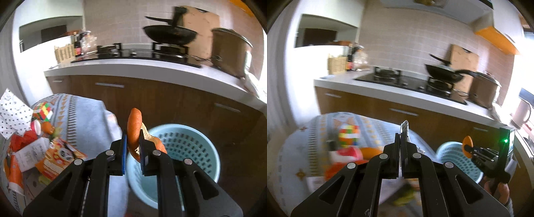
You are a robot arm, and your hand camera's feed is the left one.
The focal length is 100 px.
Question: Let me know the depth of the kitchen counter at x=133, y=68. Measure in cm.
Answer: 33.2 cm

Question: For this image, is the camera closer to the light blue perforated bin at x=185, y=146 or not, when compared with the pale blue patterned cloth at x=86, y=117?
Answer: nope

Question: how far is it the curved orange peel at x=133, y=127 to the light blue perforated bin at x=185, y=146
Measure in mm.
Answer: 333 mm

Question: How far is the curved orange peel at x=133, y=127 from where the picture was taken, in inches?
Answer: 4.2 in

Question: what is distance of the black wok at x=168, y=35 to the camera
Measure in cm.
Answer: 35.3 cm

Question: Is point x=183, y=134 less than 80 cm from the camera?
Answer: yep

